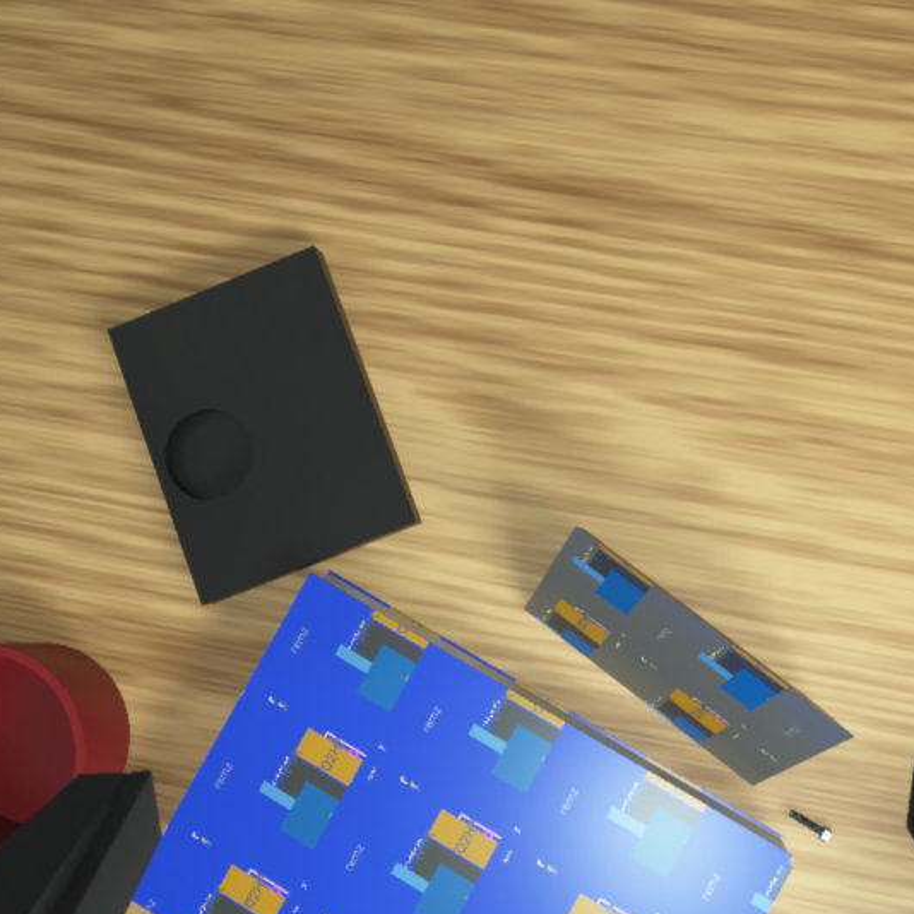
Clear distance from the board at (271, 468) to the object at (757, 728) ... 6 centimeters
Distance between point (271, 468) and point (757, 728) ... 25 centimeters
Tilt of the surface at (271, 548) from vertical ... 90°
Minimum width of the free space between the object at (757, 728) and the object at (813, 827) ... 2 centimeters
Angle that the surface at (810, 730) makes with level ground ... 61°
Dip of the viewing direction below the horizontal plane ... 80°
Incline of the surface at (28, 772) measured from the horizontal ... 0°
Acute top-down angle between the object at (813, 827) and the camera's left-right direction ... 31°
